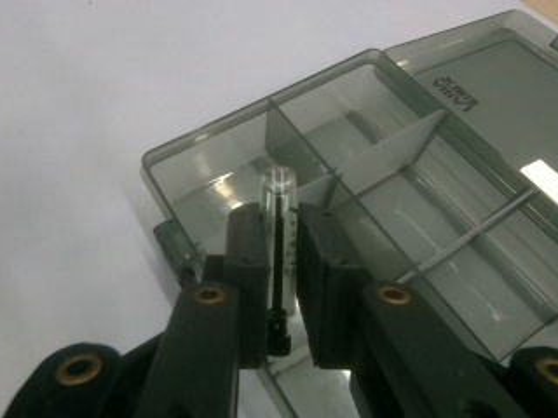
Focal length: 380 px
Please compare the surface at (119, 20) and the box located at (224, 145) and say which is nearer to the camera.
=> the box located at (224, 145)
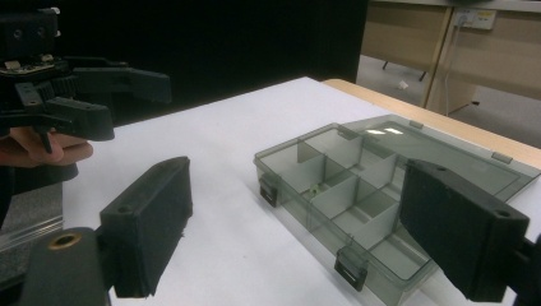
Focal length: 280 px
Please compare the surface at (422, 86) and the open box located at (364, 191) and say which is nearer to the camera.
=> the open box located at (364, 191)
